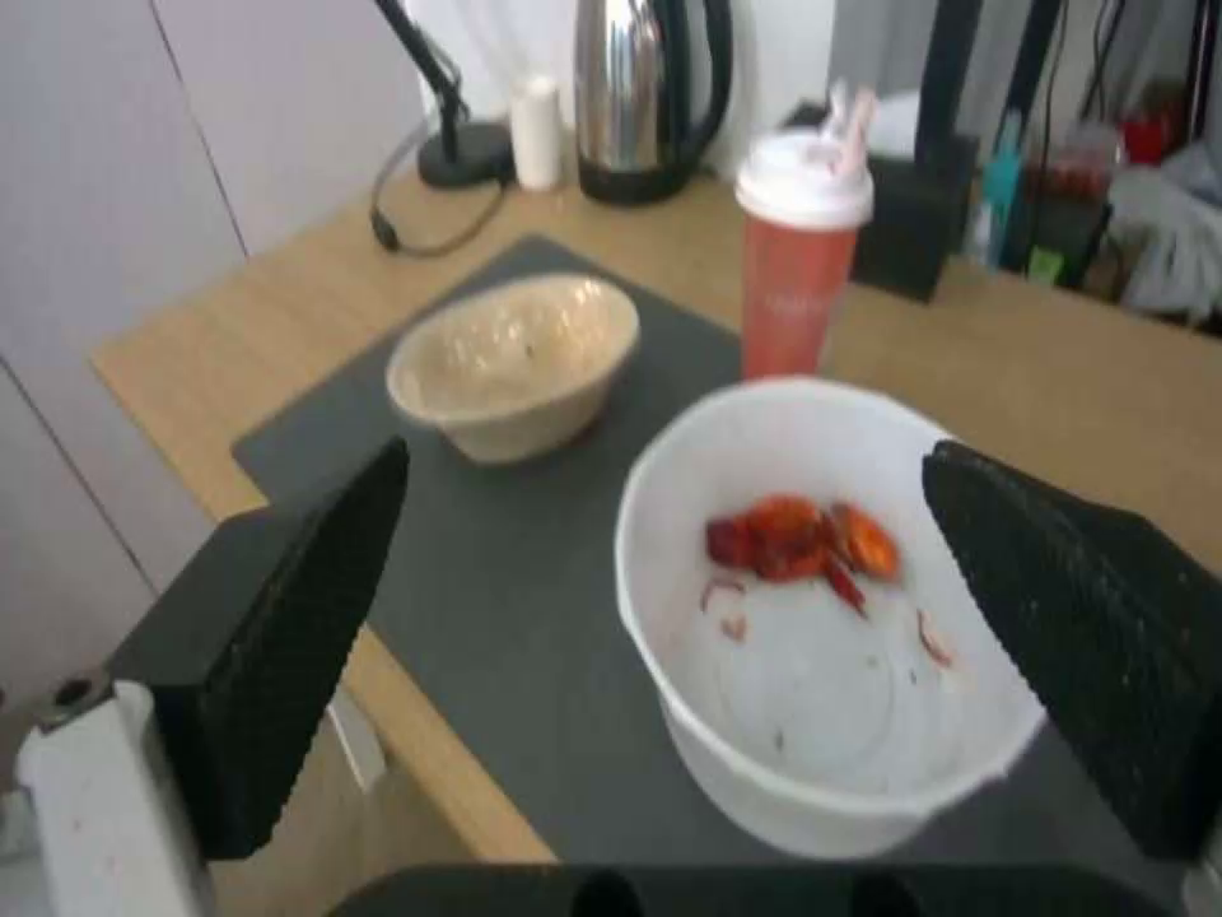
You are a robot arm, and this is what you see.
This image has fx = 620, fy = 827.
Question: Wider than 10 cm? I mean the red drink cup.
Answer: No

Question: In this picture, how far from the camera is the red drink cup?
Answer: 38.1 cm

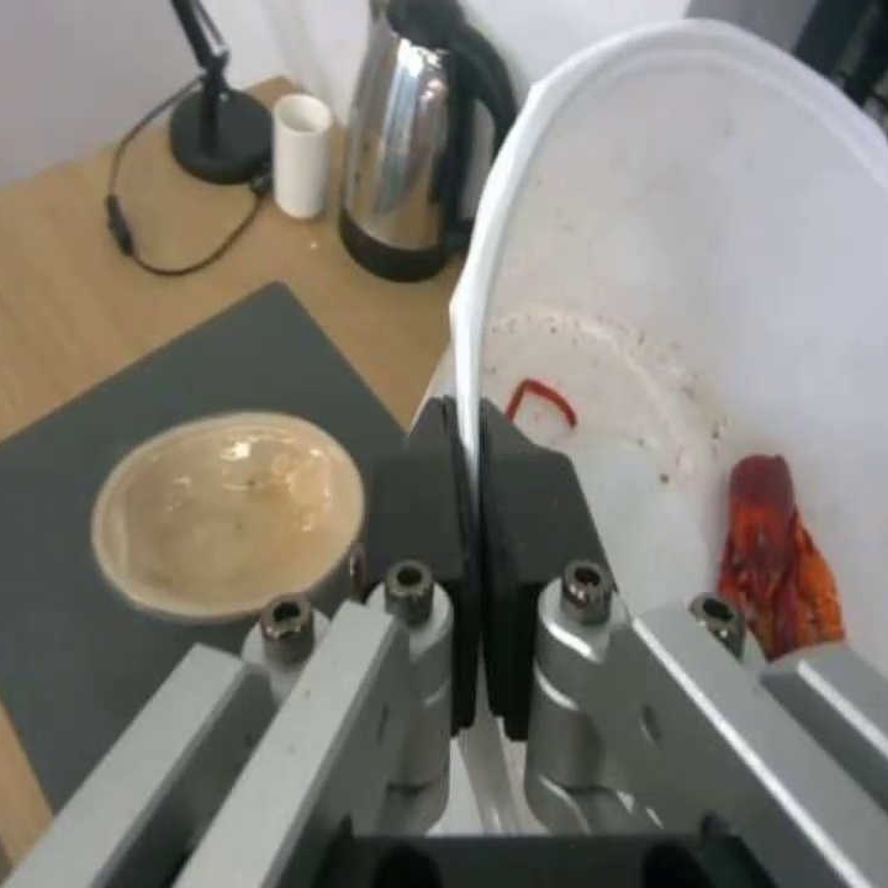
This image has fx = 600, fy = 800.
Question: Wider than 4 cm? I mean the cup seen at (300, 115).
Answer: Yes

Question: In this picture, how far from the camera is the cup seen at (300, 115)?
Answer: 74.0 cm

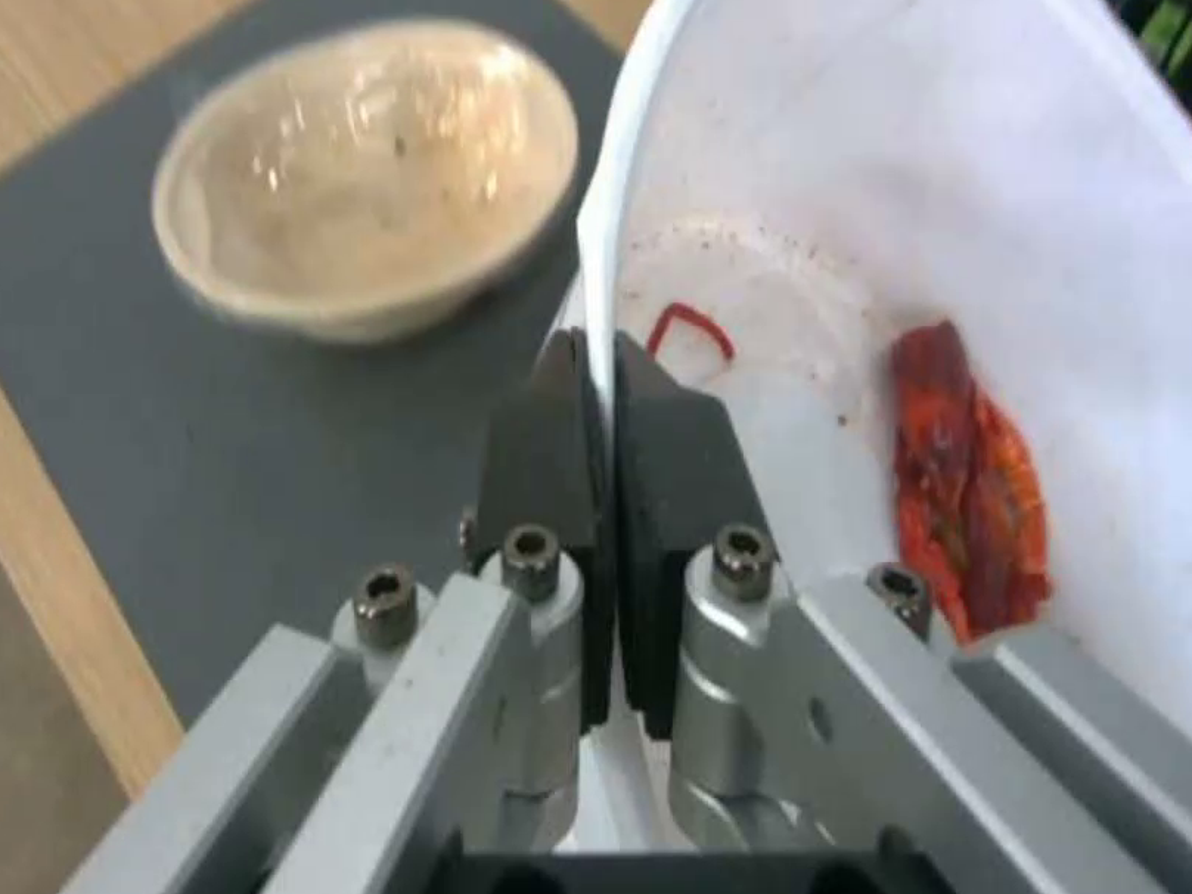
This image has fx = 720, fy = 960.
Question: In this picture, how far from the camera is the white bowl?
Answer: 40.8 cm

